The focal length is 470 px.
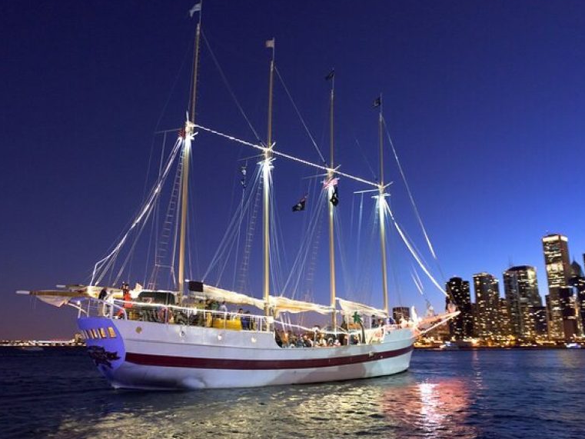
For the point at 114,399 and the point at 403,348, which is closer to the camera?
the point at 114,399

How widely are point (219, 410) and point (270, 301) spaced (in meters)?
14.3

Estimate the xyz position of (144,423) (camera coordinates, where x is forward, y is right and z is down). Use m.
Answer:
(19.33, -6.17, 8.47)

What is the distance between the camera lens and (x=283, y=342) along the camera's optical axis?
32113mm

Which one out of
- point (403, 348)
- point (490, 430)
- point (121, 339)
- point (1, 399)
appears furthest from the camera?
point (403, 348)

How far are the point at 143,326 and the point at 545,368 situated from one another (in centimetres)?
6723

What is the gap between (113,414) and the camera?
2151 centimetres

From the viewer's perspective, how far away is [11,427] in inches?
767

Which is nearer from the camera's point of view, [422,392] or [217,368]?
[217,368]

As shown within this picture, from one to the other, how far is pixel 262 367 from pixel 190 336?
5665 millimetres

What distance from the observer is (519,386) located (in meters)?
40.9

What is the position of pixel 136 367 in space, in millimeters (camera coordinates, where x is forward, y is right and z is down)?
(25200, -8454, 8049)

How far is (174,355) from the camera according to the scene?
25.8 metres

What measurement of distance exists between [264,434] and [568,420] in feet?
51.0

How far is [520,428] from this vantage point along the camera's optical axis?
2068 cm

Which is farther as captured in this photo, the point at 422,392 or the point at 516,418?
the point at 422,392

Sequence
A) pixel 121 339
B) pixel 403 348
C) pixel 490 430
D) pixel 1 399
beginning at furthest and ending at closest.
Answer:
1. pixel 403 348
2. pixel 1 399
3. pixel 121 339
4. pixel 490 430

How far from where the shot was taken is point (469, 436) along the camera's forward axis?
1865 cm

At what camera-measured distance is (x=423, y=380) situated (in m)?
42.8

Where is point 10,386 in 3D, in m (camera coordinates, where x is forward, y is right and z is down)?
(39.05, -23.69, 14.03)

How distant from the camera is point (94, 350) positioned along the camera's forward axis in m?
26.3

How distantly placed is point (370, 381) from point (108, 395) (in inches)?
763

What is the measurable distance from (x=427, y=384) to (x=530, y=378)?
18.4 m
